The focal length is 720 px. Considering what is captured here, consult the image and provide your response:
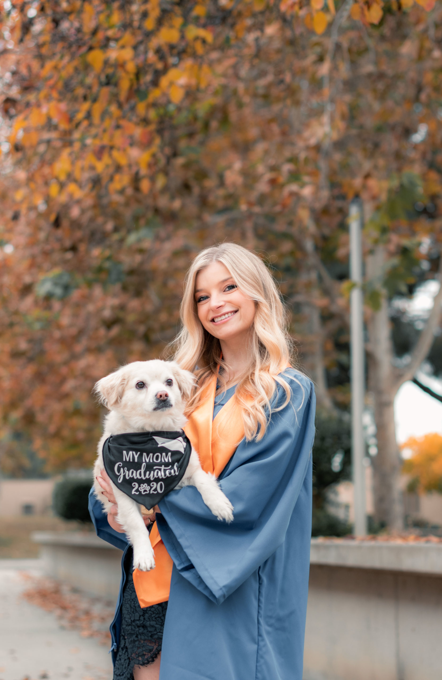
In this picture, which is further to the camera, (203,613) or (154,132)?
(154,132)

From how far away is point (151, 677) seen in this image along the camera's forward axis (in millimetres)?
2539

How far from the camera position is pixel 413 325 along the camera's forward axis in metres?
17.2

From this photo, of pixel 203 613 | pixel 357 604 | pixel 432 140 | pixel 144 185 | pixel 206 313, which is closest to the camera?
pixel 203 613

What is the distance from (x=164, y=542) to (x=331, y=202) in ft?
29.5

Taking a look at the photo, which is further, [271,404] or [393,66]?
[393,66]

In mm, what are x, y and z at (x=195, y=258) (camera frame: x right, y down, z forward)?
(-114, -357, 3146)

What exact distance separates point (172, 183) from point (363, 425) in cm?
447

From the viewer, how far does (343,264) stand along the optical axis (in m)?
15.0

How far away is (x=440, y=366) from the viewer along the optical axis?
1838 centimetres

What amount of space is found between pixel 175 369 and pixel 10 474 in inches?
2272

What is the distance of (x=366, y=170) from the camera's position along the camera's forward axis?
24.5 ft

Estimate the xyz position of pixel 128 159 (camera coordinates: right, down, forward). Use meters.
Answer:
(-0.91, -1.77, 7.00)

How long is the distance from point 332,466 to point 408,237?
11.1ft

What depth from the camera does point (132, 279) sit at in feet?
35.4

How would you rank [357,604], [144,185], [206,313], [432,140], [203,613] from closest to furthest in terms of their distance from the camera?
[203,613], [206,313], [357,604], [144,185], [432,140]

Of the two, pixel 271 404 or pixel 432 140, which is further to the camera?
pixel 432 140

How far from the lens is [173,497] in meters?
2.46

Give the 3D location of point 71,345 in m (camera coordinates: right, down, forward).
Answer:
(-2.55, 0.10, 12.20)

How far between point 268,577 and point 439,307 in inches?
289

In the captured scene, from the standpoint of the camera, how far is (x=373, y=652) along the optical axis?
17.9 ft

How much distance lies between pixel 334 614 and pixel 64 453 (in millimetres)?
21749

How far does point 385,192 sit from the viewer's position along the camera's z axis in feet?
25.0
